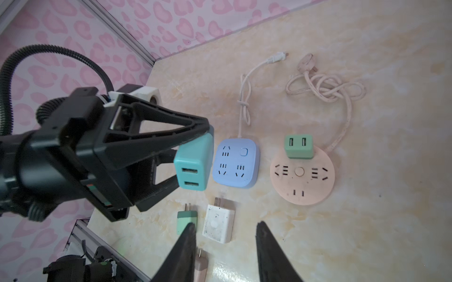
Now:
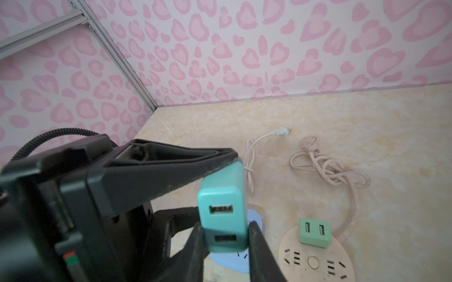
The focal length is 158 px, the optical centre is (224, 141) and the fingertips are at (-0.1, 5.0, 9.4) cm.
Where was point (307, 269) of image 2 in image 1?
[293, 177]
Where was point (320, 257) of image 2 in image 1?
[306, 166]
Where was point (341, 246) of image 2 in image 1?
[326, 155]
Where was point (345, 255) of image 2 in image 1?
[328, 161]
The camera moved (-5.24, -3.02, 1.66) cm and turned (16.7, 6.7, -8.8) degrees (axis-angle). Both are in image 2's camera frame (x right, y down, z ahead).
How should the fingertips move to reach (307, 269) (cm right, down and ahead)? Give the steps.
In image 1: (293, 177)
Lens distortion: small
Corrected for the turn = (293, 177) rotated by (-16.7, -6.7, 8.8) degrees = (269, 238)
Shift in x = 269 - 307 = -38 px
Pixels from centre = 269 - 224 = 45 px
Depth = (focal length * move right - pixels from centre * move ahead) / shift = (158 * (-5.24) - 45 * 1.66) / (-38) = (-827.92 - 74.7) / (-38) = -902.62 / (-38) = 23.8 cm
Right of the camera ~ 12.4 cm
Down from the camera ~ 18.1 cm
Offset = (right, down, depth) - fingertips = (12.4, 18.1, 23.8) - (-0.1, 5.0, 9.4) = (12.5, 13.1, 14.4) cm
Between the fingers? no
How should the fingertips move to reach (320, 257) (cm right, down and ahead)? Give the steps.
In image 1: (306, 166)
Lens distortion: small
Corrected for the turn = (306, 166) rotated by (-16.7, -6.7, 8.8) degrees = (282, 226)
Shift in x = 282 - 320 = -38 px
Pixels from centre = 282 - 224 = 58 px
Depth = (focal length * move right - pixels from centre * move ahead) / shift = (158 * (-5.24) - 58 * 1.66) / (-38) = (-827.92 - 96.28) / (-38) = -924.2 / (-38) = 24.3 cm
Right of the camera ~ 14.8 cm
Down from the camera ~ 16.7 cm
Offset = (right, down, depth) - fingertips = (14.8, 16.7, 24.3) - (-0.1, 5.0, 9.4) = (14.9, 11.7, 14.9) cm
Between the fingers? no
